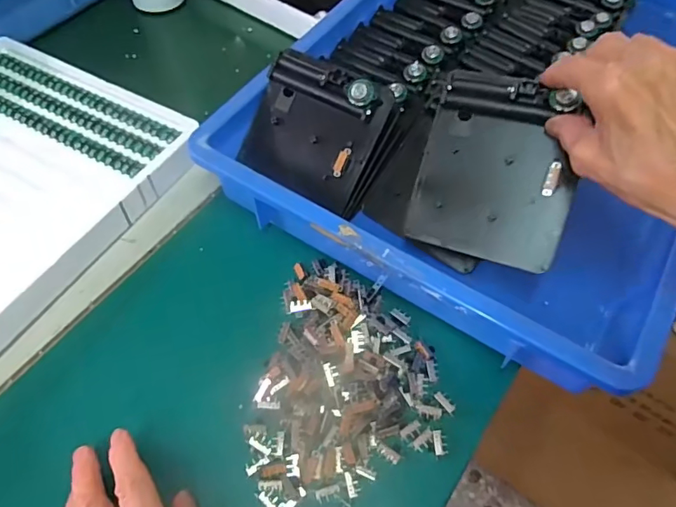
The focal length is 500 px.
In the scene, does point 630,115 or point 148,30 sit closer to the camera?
point 630,115

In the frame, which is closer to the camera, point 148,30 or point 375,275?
point 375,275

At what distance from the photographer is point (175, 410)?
1.203 ft

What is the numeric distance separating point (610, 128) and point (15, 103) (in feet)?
1.740

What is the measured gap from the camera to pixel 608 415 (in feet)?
3.439

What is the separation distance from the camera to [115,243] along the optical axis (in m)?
0.425

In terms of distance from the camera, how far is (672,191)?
26.1 cm

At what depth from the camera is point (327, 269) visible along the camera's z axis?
0.406 metres

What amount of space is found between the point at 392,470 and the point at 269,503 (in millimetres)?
83

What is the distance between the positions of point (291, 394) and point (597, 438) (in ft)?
3.105

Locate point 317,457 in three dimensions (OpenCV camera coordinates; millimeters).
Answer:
(-13, 136, 332)

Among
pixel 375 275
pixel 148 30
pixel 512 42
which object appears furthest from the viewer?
pixel 148 30

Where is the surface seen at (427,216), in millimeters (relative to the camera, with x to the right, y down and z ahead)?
(70, -29, 392)

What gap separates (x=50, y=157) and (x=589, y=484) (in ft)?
3.694

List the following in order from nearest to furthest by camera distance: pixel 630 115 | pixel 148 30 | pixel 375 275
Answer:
1. pixel 630 115
2. pixel 375 275
3. pixel 148 30

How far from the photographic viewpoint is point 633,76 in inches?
10.30

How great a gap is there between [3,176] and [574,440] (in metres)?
1.107

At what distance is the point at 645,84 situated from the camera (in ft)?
0.854

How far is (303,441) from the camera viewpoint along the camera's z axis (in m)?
0.338

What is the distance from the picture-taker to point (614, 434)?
41.03 inches

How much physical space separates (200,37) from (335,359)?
1.699 feet

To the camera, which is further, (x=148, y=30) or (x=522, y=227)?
(x=148, y=30)

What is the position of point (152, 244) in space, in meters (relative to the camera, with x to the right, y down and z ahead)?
(-0.160, -0.008, 0.433)
